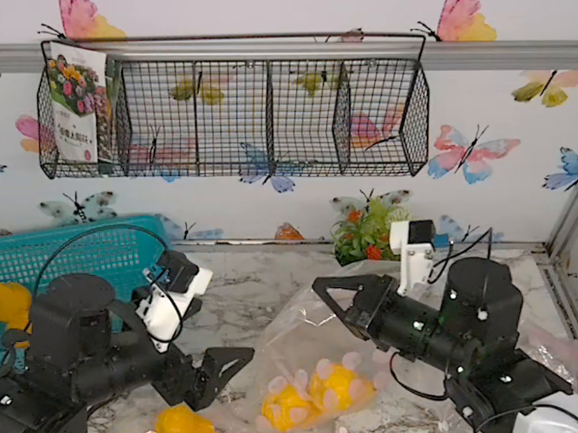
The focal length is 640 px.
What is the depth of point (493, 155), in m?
1.125
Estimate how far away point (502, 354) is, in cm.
62.3
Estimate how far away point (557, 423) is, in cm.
54.3
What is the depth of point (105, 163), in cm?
93.5
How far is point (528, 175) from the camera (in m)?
1.157
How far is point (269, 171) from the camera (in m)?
1.157
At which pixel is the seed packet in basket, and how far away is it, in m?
(76, 91), 0.908 m
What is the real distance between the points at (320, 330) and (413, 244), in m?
0.150
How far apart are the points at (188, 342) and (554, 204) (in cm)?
72.0
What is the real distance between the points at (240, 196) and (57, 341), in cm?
73.3
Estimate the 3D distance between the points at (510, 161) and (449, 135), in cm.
12.5
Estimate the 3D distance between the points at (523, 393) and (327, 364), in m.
0.268
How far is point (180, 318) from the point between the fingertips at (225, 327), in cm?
5.3
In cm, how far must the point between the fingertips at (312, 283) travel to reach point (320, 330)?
6.0
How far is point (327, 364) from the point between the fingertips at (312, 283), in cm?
11.9
